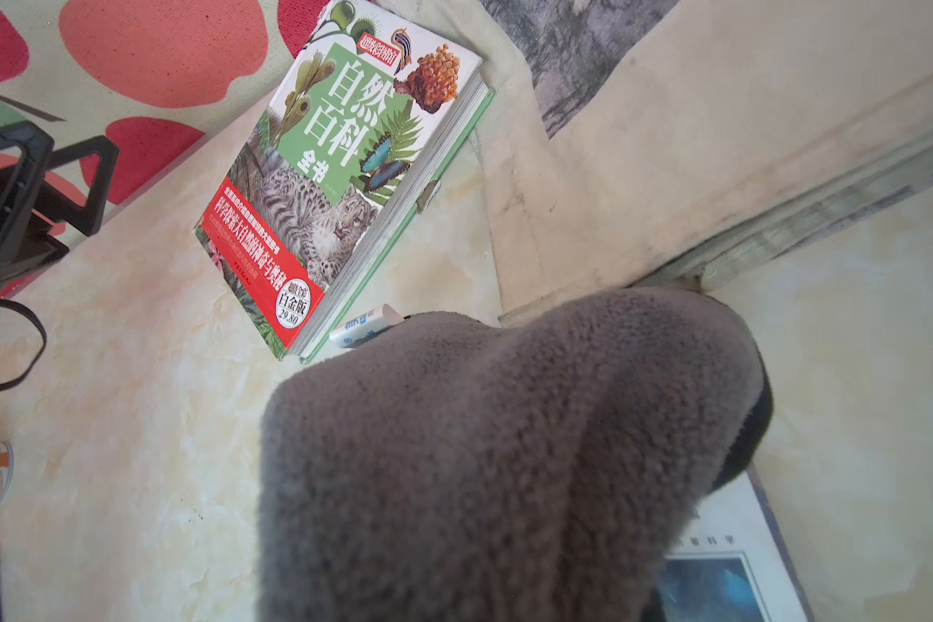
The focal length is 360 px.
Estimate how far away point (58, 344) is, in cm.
47.0
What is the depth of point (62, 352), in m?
0.464
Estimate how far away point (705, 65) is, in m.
0.157
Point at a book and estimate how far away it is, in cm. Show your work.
Pixel: (380, 99)
Opposite edges: (251, 319), (421, 28)
Size in the image = √((421 − 251)² + (319 − 28)²) = 337 px
Real size ≈ 24.9 cm
Depth = focal length × real size ÷ size in the image = 360 × 24.9 ÷ 337 = 26.6 cm
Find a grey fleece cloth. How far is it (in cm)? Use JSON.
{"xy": [452, 538], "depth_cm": 4.8}
